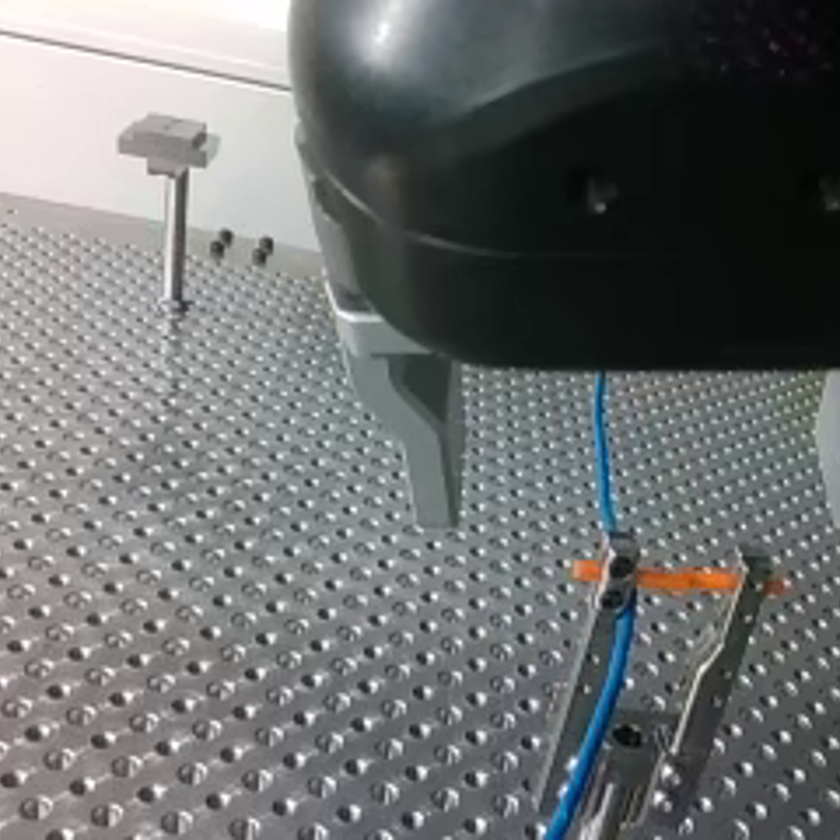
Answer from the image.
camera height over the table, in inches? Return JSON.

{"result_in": 10.3}

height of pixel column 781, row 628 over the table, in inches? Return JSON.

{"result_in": 0.0}

